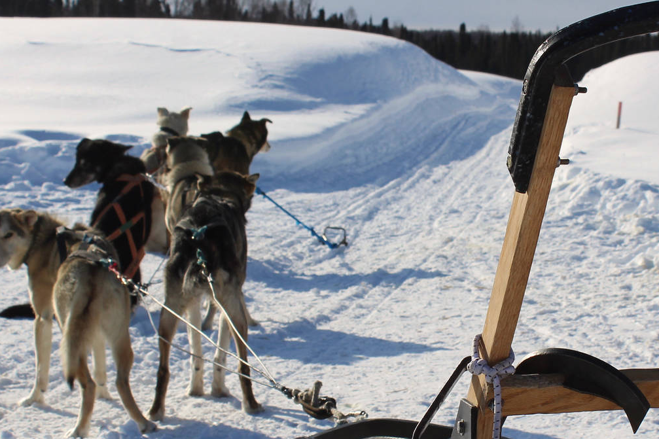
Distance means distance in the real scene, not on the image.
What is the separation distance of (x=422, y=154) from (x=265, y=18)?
52.1 m

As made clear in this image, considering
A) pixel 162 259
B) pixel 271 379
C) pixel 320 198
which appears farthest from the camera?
pixel 320 198

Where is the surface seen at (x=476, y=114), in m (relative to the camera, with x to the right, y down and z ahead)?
(3.98, -2.83, 25.33)

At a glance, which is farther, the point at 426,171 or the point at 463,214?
the point at 426,171

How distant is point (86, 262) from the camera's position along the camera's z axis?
4.72 meters

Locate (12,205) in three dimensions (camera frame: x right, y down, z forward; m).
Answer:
(-3.60, -0.14, 11.24)

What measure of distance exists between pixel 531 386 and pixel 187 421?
3.93 metres

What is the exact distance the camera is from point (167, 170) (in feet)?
24.2

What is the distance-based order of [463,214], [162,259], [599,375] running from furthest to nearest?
[463,214] → [162,259] → [599,375]

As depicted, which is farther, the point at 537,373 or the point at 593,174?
the point at 593,174

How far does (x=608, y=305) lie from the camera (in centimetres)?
683

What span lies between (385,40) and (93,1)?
126 feet

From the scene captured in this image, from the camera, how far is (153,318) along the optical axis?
7446 mm

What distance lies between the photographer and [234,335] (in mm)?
5216

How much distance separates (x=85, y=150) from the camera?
7.12 metres

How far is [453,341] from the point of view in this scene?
20.3 feet

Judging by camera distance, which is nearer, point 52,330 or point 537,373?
point 537,373

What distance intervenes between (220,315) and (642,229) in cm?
522

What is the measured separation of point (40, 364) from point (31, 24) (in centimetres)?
3176

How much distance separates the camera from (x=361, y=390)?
5224 millimetres

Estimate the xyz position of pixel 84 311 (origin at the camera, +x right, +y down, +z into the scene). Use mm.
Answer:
(-1181, 451, 4674)

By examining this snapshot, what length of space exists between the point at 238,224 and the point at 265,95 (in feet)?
57.6

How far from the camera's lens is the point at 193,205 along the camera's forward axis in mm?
5509
